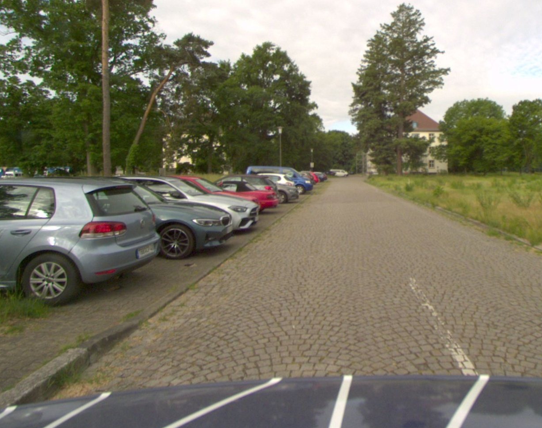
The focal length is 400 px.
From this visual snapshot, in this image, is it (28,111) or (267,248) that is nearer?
(267,248)

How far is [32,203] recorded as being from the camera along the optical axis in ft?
17.7

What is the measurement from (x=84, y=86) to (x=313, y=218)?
141 feet

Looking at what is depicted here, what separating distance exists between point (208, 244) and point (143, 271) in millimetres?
1871

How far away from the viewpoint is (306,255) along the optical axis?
8.12 metres

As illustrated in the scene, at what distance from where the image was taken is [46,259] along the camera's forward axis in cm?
520

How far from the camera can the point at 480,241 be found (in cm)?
914

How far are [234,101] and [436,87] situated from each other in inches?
1554

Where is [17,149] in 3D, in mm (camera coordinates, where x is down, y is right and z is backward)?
(-10720, -39063, -72936)

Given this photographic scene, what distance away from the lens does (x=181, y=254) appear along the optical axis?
782cm

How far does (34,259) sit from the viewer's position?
5201mm

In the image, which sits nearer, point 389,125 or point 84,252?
point 84,252

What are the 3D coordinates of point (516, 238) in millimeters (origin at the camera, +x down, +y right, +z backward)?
(622, 5826, -8723)

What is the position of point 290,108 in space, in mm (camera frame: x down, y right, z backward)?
(-19855, 4232, -74924)

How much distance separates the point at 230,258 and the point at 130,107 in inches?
2141

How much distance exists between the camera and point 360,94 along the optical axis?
217 ft

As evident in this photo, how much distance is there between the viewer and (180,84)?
55172 mm

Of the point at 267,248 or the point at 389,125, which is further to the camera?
the point at 389,125

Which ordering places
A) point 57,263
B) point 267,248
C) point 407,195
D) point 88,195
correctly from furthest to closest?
1. point 407,195
2. point 267,248
3. point 88,195
4. point 57,263

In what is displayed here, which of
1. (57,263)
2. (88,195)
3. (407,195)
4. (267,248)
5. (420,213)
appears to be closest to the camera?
(57,263)

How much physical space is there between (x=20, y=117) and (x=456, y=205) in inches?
2941

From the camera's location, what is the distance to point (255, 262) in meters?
8.08

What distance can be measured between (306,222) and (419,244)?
4.86 meters
